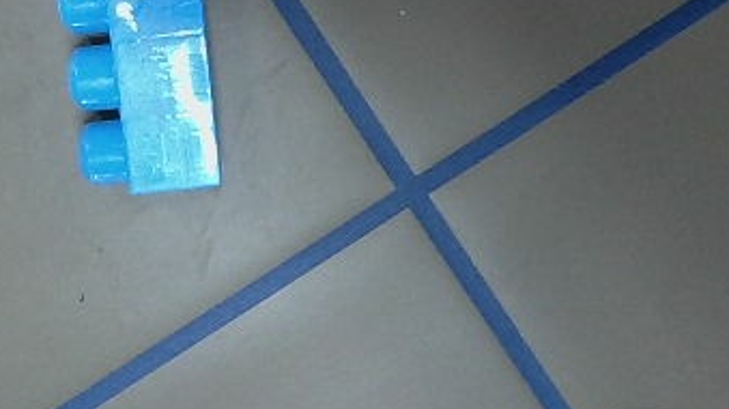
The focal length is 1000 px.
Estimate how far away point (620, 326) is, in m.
0.449
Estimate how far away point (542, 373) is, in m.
0.452
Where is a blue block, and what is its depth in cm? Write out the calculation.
Pixel: (151, 76)
Endpoints: (69, 84), (206, 68)
Apparent size = √((206 - 69)² + (84 - 68)²) = 138 px
True size ≈ 5.6 cm
Depth = focal length × true size / apparent size = 1000 × 5.6 / 138 = 40.6 cm
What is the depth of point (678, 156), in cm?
43.7
